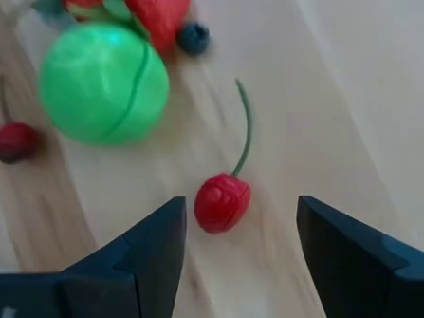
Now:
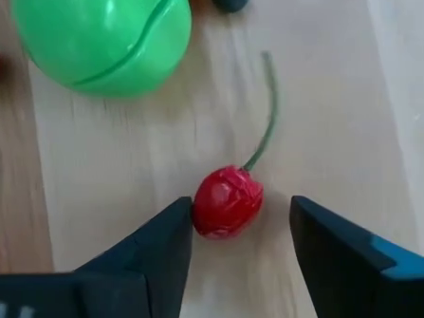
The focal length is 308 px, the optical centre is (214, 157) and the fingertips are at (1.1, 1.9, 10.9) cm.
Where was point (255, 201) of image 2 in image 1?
[241, 199]
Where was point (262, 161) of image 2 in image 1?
[249, 166]
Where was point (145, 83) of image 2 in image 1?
[142, 127]
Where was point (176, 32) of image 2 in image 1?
[157, 86]
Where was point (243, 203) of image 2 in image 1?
[231, 202]
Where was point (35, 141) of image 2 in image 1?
[74, 191]
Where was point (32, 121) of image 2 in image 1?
[69, 176]
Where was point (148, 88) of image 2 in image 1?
[146, 131]
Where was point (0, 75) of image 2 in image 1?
[38, 148]
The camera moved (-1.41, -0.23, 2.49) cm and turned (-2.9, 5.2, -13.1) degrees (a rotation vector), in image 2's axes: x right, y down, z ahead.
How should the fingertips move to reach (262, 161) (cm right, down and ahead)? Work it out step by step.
Same point in image 1: (249, 166)
Lens distortion: small
Corrected for the turn = (249, 166) rotated by (2.9, -5.2, 13.1) degrees = (220, 155)
Disparity in x = 220 - 262 = -42 px
Pixels from centre = 220 - 214 = 6 px
Depth = (focal length * move right - pixels from centre * move ahead) / disparity = (308 * (-1.41) - 6 * 2.49) / (-42) = (-434.28 - 14.94) / (-42) = -449.22 / (-42) = 10.7 cm
Right of the camera = (x - centre x) * depth / focal length = (262 - 214) * 10.7 / 308 = 1.7 cm
Down from the camera = (y - centre y) * depth / focal length = (161 - 157) * 10.7 / 308 = 0.1 cm
Offset = (right, down, depth) - fingertips = (1.7, 0.1, 10.7) - (1.1, 1.9, 10.9) = (0.6, -1.8, -0.2) cm
Between the fingers? maybe
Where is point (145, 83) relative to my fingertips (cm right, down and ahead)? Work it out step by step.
Same point in image 1: (142, 127)
Lens distortion: small
Corrected for the turn = (142, 127) rotated by (2.9, -5.2, 13.1) degrees = (122, 91)
Disparity in x = 122 - 145 = -23 px
Pixels from centre = 122 - 214 = -92 px
Depth = (focal length * move right - pixels from centre * move ahead) / disparity = (308 * (-1.41) - (-92) * 2.49) / (-23) = (-434.28 - (-229.08)) / (-23) = -205.2 / (-23) = 8.9 cm
Right of the camera = (x - centre x) * depth / focal length = (145 - 214) * 8.9 / 308 = -2.0 cm
Down from the camera = (y - centre y) * depth / focal length = (83 - 157) * 8.9 / 308 = -2.1 cm
Offset = (right, down, depth) - fingertips = (-2.0, -2.1, 8.9) - (1.1, 1.9, 10.9) = (-3.1, -4.0, -2.0) cm
Between the fingers? no
